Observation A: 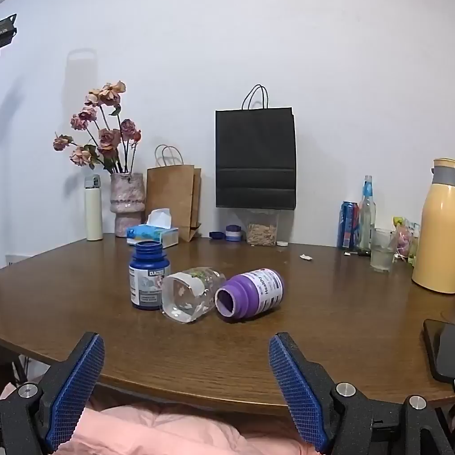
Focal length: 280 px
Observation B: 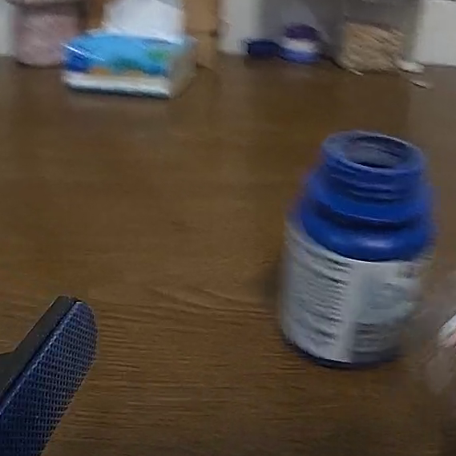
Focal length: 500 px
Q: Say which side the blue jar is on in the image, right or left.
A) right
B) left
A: A) right
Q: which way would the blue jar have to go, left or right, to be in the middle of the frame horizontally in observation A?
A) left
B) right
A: B) right
